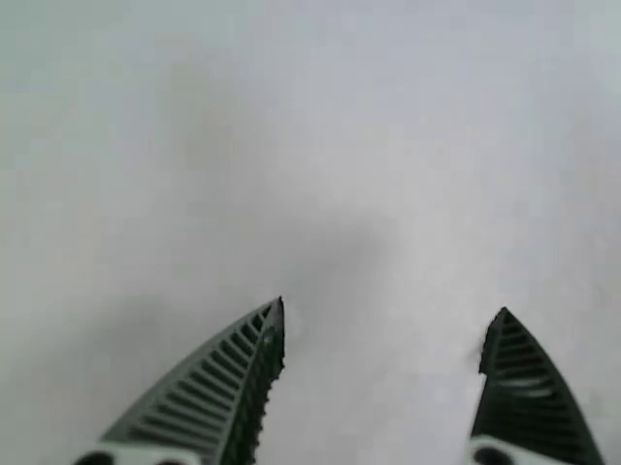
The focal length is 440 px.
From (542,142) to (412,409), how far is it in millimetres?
142

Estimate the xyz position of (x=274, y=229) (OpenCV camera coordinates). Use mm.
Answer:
(-17, -2, 201)

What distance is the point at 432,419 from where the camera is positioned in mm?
171

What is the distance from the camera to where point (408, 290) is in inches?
7.47

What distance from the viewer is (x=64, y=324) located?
0.613 feet

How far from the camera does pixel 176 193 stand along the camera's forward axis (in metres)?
0.209

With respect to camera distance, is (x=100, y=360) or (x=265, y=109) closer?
(x=100, y=360)

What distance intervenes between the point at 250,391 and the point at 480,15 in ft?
0.804

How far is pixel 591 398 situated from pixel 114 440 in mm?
176

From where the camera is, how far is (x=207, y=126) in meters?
0.223

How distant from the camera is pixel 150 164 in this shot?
0.215 meters

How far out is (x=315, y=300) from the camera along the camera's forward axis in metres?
0.189

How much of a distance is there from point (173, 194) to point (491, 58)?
0.181m

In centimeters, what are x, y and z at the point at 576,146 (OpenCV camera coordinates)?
(13.0, -4.3, 21.5)

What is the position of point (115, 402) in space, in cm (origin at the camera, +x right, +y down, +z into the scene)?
(-7.8, 6.7, 17.5)

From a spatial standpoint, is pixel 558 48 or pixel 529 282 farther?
pixel 558 48

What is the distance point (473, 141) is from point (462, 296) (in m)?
0.079

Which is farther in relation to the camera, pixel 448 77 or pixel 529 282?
pixel 448 77

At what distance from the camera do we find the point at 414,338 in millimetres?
182

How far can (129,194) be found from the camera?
8.25 inches

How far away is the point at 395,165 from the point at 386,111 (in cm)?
3.1
